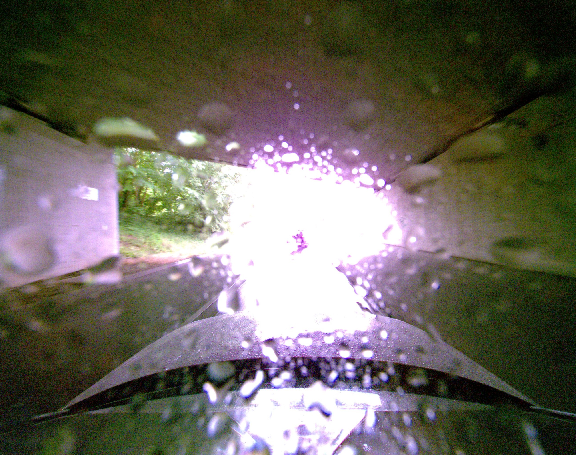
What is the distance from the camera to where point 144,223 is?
1500cm

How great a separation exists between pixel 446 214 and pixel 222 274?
930 centimetres

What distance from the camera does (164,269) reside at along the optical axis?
8213mm

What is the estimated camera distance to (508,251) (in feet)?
21.3

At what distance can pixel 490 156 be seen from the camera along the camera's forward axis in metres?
6.97

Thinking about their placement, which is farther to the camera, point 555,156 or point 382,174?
point 382,174

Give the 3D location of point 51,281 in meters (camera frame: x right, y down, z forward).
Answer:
(-6.86, 1.56, 6.14)

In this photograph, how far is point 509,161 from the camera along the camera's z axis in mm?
6363

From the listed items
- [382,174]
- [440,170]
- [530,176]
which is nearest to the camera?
[530,176]

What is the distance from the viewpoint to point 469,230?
7918mm

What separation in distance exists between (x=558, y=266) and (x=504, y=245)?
54.4 inches

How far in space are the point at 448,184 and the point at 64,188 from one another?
14.1 metres

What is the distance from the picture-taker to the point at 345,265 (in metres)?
7.70

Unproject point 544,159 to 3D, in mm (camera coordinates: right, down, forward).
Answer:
(6437, -1674, 5503)

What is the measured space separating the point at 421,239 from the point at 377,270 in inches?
233

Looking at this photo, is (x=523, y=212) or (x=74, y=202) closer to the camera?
(x=523, y=212)

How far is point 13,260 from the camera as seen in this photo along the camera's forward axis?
575 cm

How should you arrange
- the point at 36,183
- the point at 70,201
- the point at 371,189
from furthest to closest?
the point at 371,189
the point at 70,201
the point at 36,183

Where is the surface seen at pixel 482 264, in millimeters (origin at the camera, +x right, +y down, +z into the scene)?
(5992, 1192, 6769)

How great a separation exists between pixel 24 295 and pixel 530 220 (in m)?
12.6

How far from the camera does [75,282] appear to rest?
587cm

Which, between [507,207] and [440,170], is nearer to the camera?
[507,207]

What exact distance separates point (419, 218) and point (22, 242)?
14909mm
